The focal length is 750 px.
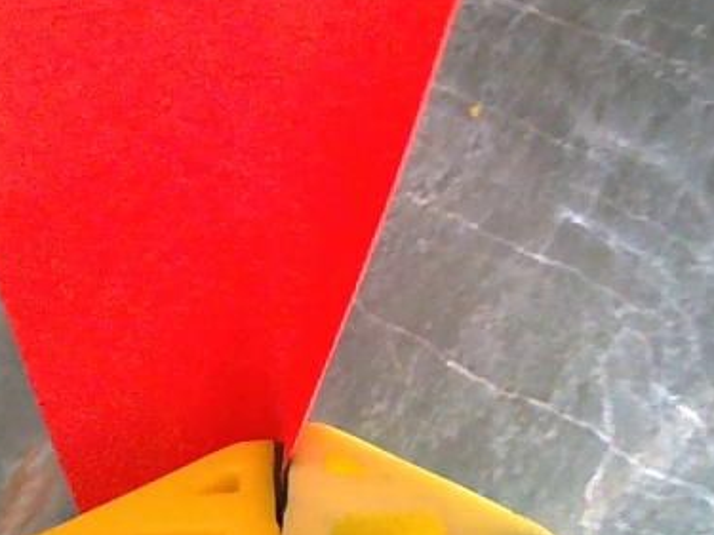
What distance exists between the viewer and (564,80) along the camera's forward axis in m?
0.11

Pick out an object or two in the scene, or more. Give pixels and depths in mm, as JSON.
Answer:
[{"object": "folded red paper", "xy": [183, 79], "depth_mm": 97}]

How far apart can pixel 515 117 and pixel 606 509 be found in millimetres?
54

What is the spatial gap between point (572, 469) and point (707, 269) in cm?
3.4

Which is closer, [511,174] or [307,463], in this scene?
[307,463]

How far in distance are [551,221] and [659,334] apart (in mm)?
21

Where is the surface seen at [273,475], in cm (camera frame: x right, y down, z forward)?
(-0.9, 2.2, 8.1)

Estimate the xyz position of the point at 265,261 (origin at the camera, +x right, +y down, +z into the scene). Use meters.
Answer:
(-0.012, -0.001, 0.098)

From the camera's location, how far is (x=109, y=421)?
0.10 metres

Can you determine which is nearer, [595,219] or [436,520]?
[436,520]

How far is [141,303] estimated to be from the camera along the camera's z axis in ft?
0.31

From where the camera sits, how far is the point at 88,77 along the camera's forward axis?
9.6cm

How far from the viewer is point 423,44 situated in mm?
106

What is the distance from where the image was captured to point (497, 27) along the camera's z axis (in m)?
0.11

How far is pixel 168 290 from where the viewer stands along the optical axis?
0.316 feet

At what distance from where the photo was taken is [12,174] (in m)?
0.10

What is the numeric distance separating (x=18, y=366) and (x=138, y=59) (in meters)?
0.04
